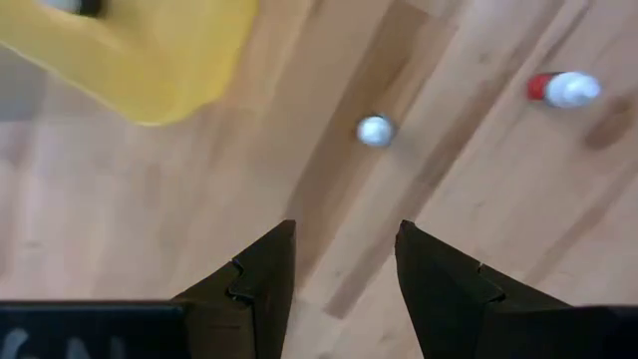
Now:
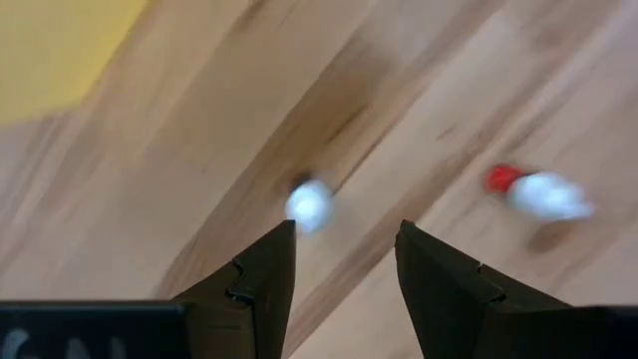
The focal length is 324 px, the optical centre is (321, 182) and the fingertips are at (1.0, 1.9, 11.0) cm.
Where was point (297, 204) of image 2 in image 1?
[366, 132]
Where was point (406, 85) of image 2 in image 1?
[440, 29]
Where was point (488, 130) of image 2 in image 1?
[523, 47]
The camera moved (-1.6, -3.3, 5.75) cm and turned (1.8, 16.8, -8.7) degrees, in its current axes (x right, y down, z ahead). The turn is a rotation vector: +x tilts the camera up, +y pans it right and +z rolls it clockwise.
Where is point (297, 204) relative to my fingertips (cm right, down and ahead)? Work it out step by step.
Same point in image 1: (366, 132)
Lens distortion: small
With the camera's turn undone = (366, 132) rotated by (-1.8, -16.8, 8.7) degrees = (277, 143)
Disparity in y = 143 - 204 = -61 px
Pixels from centre = 143 - 182 = -39 px
Depth = (focal length * move down - pixels from centre * move ahead) / disparity = (324 * (-3.3) - (-39) * 5.75) / (-61) = (-1069.2 - (-224.25)) / (-61) = -844.95 / (-61) = 13.9 cm
Right of the camera = (x - centre x) * depth / focal length = (297 - 321) * 13.9 / 324 = -1.0 cm
Down from the camera = (y - centre y) * depth / focal length = (204 - 182) * 13.9 / 324 = 0.9 cm
From the fingertips = (right, down, depth) - fingertips = (-1.0, 0.9, 13.9) - (1.0, 1.9, 11.0) = (-2.0, -1.0, 2.9) cm
Would closing now pinch that exact spot? no
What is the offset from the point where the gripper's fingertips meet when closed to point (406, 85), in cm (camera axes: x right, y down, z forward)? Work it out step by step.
Same point in image 1: (440, 29)
Lens distortion: small
With the camera's turn undone = (440, 29) rotated by (-1.8, -16.8, 8.7) degrees = (358, 62)
Disparity in x = 358 - 406 = -48 px
Pixels from centre = 358 - 321 = 37 px
Depth = (focal length * move right - pixels from centre * move ahead) / disparity = (324 * (-1.6) - 37 * 5.75) / (-48) = (-518.4 - 212.75) / (-48) = -731.15 / (-48) = 15.2 cm
Right of the camera = (x - centre x) * depth / focal length = (406 - 321) * 15.2 / 324 = 4.0 cm
Down from the camera = (y - centre y) * depth / focal length = (85 - 182) * 15.2 / 324 = -4.6 cm
From the fingertips = (right, down, depth) - fingertips = (4.0, -4.6, 15.2) - (1.0, 1.9, 11.0) = (3.0, -6.5, 4.2) cm
Would closing now pinch that exact spot? no
